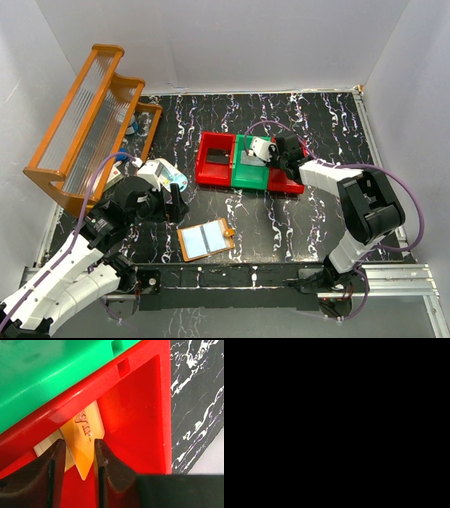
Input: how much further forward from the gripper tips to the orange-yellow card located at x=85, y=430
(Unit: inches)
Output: 0.7 inches.
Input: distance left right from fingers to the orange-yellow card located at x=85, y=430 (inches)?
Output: Right: 0.2 inches.
